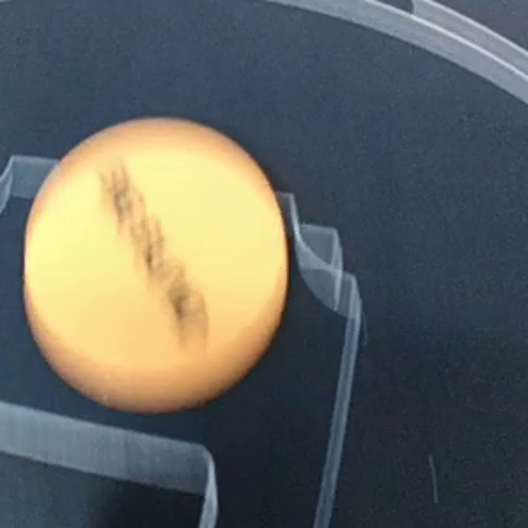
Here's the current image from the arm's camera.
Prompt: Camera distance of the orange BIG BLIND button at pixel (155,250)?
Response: 111 mm

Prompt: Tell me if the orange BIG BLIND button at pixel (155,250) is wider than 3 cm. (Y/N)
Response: Y

